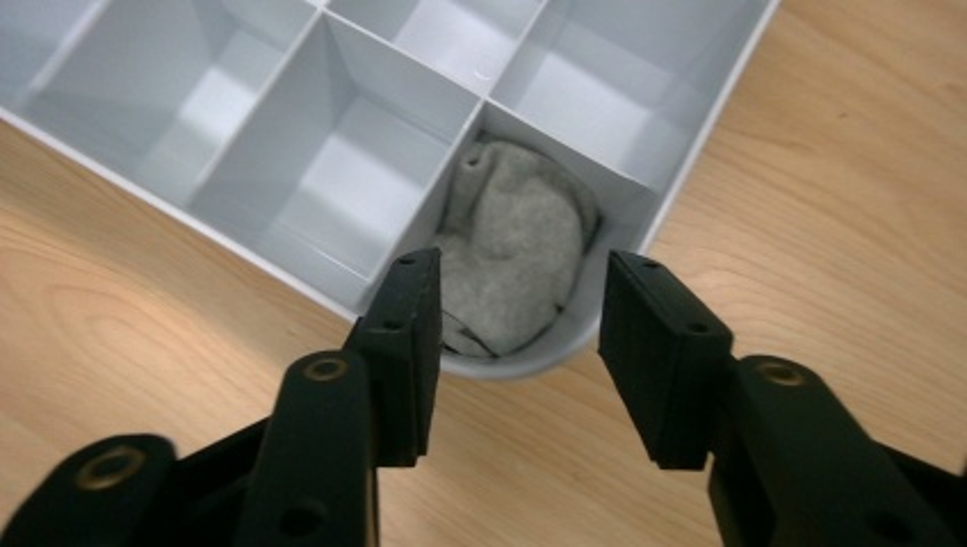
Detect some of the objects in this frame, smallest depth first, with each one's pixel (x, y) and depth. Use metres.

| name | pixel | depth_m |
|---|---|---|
| gray sock | [514, 233] | 0.180 |
| white plastic compartment box | [318, 144] | 0.207 |

